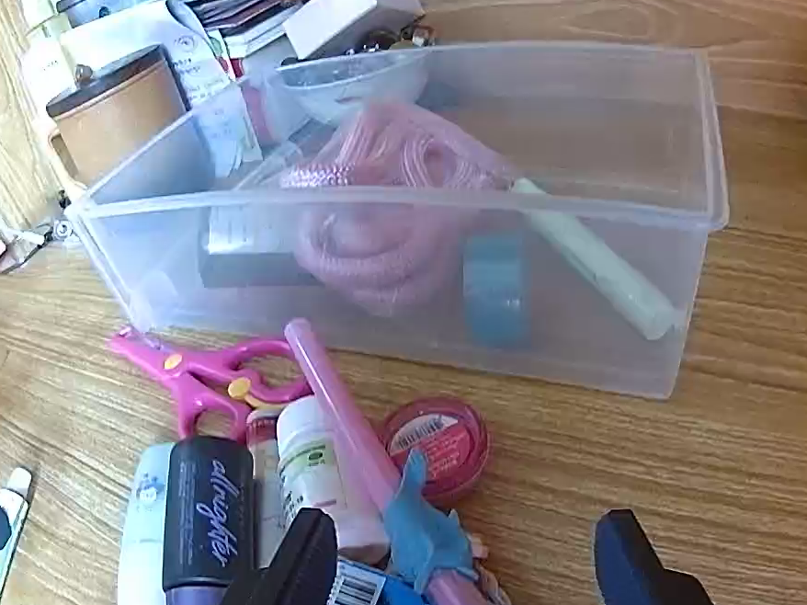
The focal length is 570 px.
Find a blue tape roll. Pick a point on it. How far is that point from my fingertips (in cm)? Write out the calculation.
Where the fingertips would meet: at (467, 540), depth ≈ 12.9 cm
Blue tape roll: at (496, 289), depth ≈ 16.8 cm
Ahead = object depth - fingertip depth = 16.8 - 12.9 = 3.9 cm
Right of the fingertips ≈ 0.9 cm
Down from the fingertips ≈ -6.5 cm
Distance = √(ahead² + right² + down²) = √(3.9² + 0.9² + (-6.5)²) = 7.6 cm
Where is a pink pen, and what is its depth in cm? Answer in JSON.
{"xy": [381, 491], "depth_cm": 14.2}
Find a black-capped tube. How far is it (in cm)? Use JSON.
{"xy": [207, 519], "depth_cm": 13.4}
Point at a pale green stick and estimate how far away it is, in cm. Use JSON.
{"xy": [602, 261], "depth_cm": 14.7}
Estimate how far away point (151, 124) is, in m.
0.299
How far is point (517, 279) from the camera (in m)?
0.162
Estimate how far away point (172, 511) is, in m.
0.136
